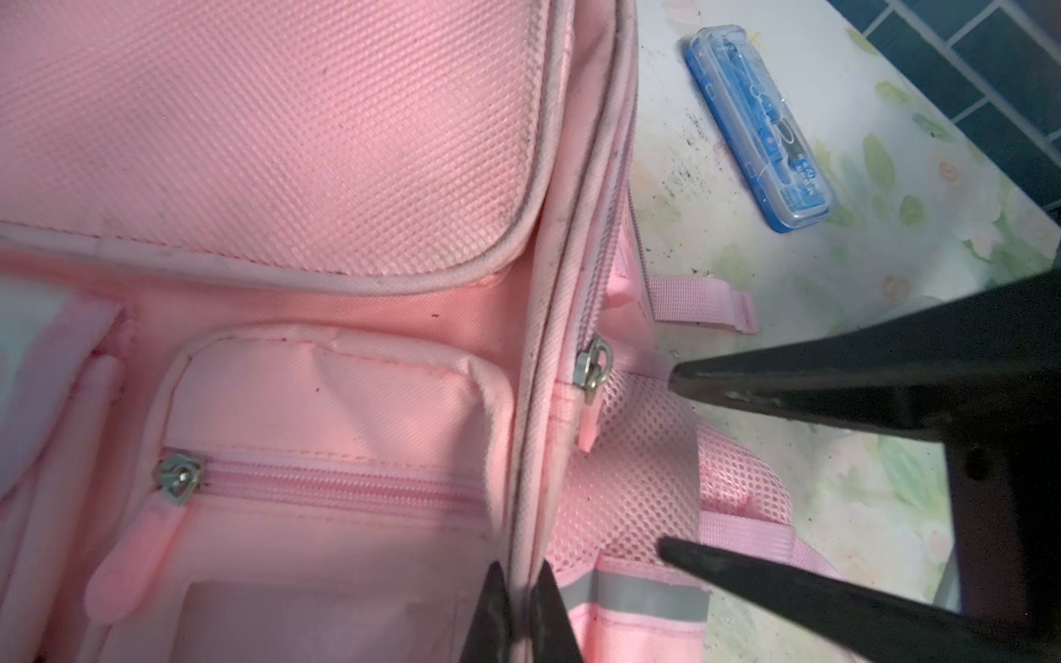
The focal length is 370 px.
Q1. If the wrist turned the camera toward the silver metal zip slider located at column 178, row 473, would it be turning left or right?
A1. left

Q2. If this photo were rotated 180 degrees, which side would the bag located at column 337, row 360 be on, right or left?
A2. right

